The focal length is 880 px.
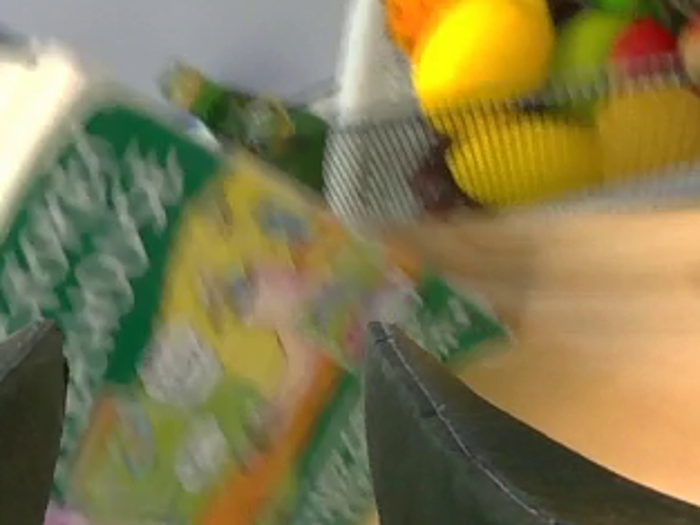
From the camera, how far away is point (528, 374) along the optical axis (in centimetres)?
33.8

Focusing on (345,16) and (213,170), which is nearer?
(213,170)

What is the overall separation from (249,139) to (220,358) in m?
0.34

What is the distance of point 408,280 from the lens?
0.32 meters

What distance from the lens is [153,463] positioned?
0.30 metres

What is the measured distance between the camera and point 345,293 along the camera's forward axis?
12.11 inches

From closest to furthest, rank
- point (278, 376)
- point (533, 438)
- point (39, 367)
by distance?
point (533, 438) → point (39, 367) → point (278, 376)

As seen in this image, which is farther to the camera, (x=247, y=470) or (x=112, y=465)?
(x=247, y=470)

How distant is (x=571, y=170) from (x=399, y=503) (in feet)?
1.24

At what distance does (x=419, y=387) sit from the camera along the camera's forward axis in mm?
113

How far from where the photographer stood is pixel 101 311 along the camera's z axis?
0.854 feet

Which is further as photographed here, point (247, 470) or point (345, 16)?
point (345, 16)

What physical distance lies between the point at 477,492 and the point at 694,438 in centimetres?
23.2

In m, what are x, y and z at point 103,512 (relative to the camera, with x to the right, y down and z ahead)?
(-0.084, 0.086, 0.294)

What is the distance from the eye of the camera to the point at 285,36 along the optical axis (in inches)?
29.03

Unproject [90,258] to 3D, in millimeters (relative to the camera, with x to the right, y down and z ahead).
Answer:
(-76, -1, 250)

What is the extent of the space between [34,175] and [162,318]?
0.208 ft

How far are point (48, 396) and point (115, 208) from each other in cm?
12.2

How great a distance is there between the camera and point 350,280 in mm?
306

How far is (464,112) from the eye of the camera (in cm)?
50.0

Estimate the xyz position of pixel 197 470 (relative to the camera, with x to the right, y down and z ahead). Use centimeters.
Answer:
(-5.4, 7.3, 30.8)

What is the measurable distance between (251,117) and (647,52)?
10.30 inches

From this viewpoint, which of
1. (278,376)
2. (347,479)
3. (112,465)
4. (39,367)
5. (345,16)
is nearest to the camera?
(39,367)
